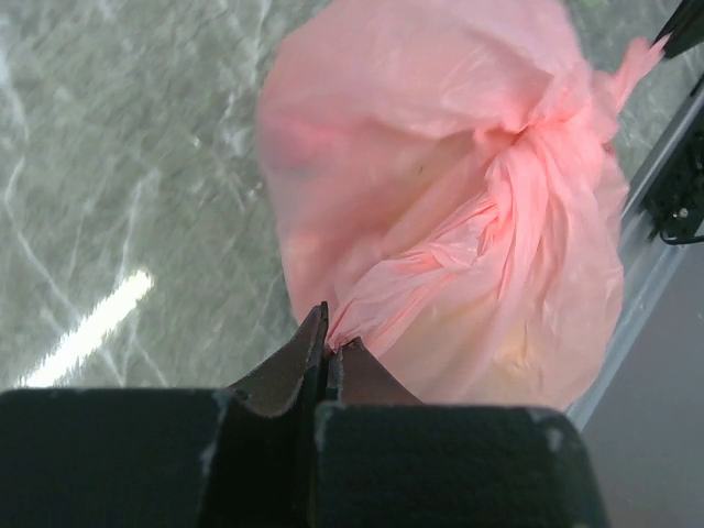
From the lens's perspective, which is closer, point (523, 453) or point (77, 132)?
point (523, 453)

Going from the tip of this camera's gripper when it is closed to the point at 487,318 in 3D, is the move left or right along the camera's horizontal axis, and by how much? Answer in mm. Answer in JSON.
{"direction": "right", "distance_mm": 59}

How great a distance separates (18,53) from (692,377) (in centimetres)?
64.3

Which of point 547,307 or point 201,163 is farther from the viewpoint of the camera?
point 201,163

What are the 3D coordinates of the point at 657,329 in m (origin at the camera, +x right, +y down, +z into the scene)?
(0.311, 0.063, 0.431)

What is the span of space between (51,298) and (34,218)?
0.051m

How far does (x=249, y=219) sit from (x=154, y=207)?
0.063m

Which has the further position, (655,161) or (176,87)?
(655,161)

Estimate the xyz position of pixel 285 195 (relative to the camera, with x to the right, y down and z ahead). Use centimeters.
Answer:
(-4.6, -5.0, 30.3)

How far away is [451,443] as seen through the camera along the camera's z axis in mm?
31

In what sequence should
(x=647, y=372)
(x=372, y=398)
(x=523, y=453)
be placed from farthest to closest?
(x=647, y=372), (x=372, y=398), (x=523, y=453)

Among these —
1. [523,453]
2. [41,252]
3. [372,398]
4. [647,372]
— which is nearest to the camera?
[523,453]

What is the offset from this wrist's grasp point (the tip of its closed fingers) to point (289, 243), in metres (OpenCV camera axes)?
(-0.036, -0.034, 0.150)

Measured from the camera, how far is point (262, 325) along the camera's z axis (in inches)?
12.11

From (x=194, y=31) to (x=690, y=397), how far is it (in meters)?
0.570

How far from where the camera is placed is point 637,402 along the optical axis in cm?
41.6

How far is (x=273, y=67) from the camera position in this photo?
12.49 inches

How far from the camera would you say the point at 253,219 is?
1.019 feet

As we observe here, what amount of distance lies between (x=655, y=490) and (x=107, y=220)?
53.7 centimetres

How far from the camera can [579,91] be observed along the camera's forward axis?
0.613 ft

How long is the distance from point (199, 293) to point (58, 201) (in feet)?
0.343

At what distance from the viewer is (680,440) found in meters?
0.431

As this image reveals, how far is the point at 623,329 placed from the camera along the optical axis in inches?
16.39

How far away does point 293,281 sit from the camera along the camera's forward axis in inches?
11.59

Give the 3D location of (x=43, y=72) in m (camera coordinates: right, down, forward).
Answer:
(-0.198, -0.125, 0.274)

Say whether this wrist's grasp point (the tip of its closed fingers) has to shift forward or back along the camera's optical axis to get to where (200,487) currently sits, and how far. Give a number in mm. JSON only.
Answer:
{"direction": "back", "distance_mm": 117}

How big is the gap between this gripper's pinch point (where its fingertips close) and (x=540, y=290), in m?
0.090
